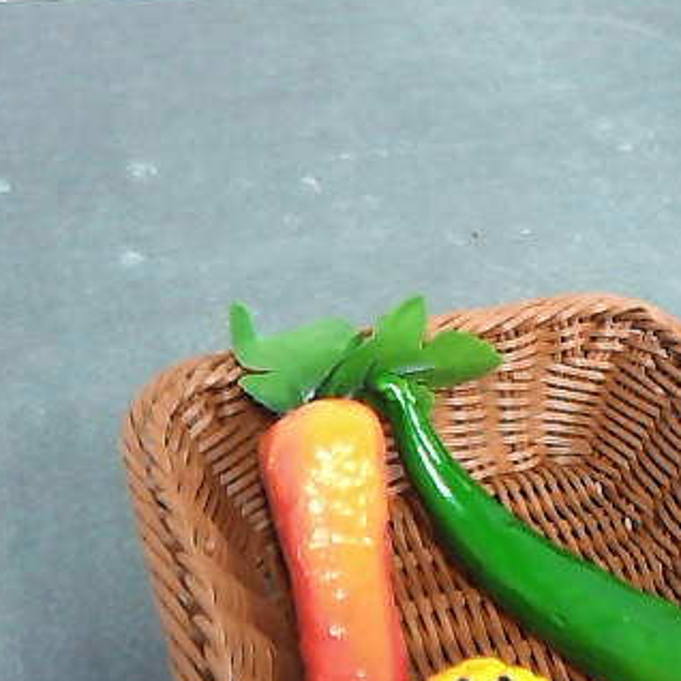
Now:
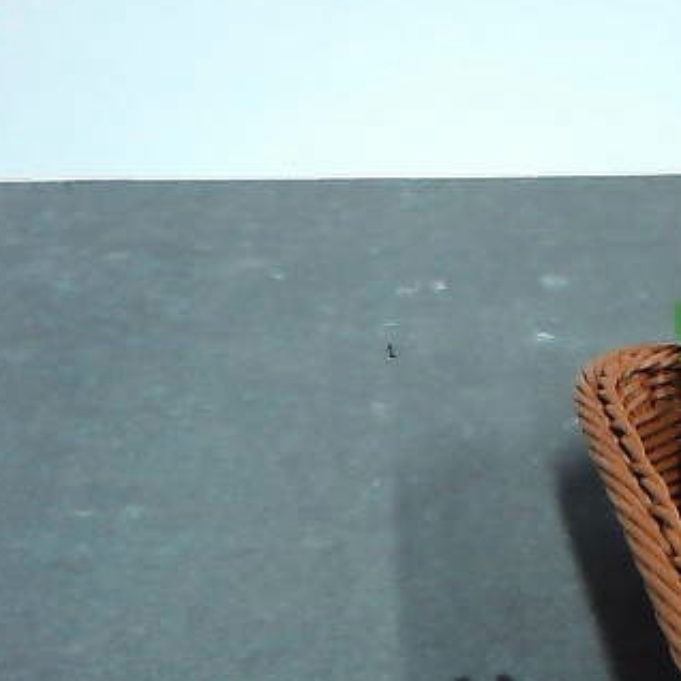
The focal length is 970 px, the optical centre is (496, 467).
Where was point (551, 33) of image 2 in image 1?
out of view
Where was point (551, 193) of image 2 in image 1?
[141, 21]
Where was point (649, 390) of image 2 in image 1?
[215, 409]
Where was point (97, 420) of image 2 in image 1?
out of view
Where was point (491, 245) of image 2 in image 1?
[66, 114]
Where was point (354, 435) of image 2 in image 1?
out of view
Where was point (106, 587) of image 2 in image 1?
out of view
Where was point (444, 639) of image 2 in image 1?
out of view
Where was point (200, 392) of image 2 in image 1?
out of view
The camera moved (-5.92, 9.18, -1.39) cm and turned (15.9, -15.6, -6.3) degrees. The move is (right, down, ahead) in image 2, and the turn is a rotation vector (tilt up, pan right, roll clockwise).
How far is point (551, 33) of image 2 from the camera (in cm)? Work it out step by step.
Same point in image 1: out of view, so can't triangulate
Depth by eye ≈ 68.2 cm
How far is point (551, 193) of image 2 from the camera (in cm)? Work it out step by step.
Same point in image 1: (141, 21)
Lens distortion: small
Without the rotation = (141, 21) rotated by (-15.9, 15.6, 6.3) degrees = (467, 314)
Disparity in y = 314 - 193 = 121 px
Pixels from centre = 314 - 467 = -153 px
Depth = (focal length · move down - pixels from centre · move ahead) / disparity = (970 · 9.18 - (-153) · (-1.39)) / 121 = (8904.6 - 212.67) / 121 = 8691.93 / 121 = 71.8 cm
